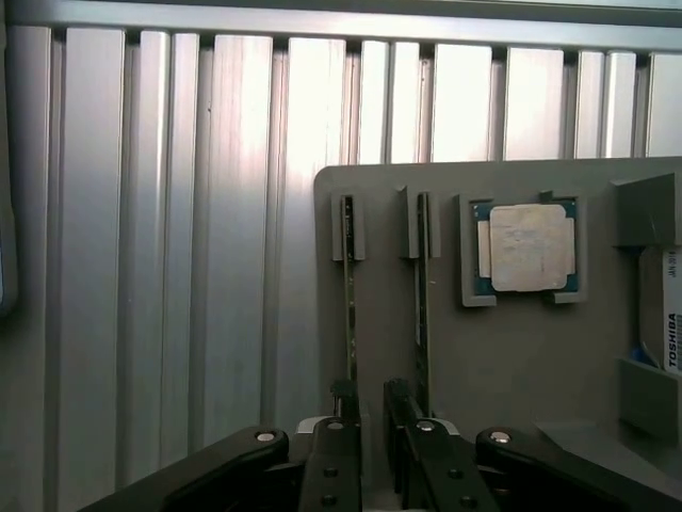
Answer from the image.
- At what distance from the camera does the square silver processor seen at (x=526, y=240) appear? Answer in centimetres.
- 20.9 cm
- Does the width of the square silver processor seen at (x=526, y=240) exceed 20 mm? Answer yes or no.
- yes
